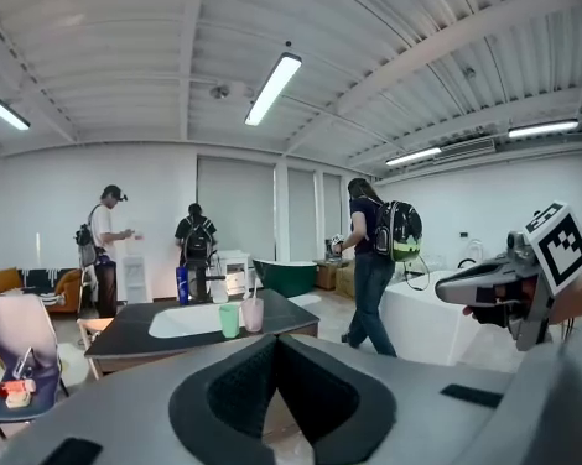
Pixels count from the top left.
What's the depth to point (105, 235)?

1.30 m

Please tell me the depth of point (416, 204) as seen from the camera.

4.38 m

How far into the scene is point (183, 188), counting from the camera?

2.84 m

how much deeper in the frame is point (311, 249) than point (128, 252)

2.20 m

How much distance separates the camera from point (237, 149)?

3.32 m

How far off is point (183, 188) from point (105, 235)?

1.72 m

